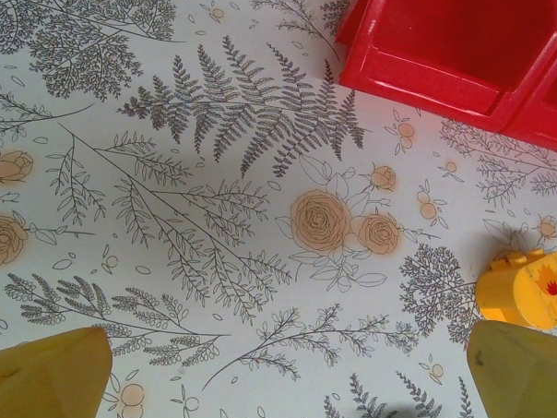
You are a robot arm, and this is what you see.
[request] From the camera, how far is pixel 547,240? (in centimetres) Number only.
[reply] 26.6
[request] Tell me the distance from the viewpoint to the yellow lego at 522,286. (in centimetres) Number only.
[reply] 21.2
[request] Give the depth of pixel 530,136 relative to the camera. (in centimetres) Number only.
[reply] 24.5
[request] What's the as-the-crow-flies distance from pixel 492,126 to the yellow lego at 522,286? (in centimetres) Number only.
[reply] 10.7
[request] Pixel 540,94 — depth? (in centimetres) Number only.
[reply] 22.8
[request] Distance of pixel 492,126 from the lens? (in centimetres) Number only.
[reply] 24.2
